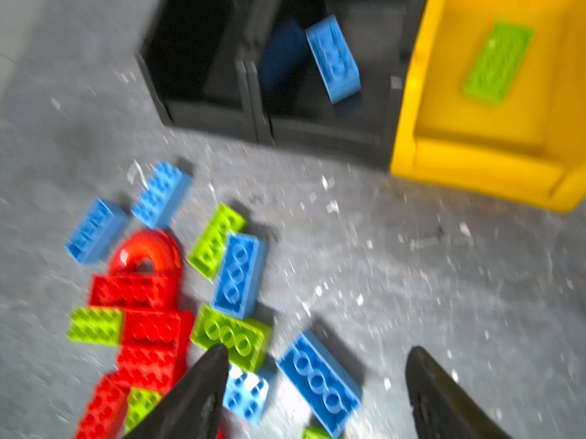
If the image were rotated 180 degrees, which side of the studs-up blue brick at (337, 66) would the hollow-side-up blue brick at (243, 259) be on, left or right? Return JSON. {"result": "right"}
In standard image pixel coordinates, would the check x(the hollow-side-up blue brick at (243, 259)) < x(the studs-up blue brick at (337, 66)) pass? Return JSON. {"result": "yes"}
If pixels are streamed from the bottom row upward, does the lime brick at (208, 253) arrive after the studs-up blue brick at (337, 66)? Return JSON. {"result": "no"}
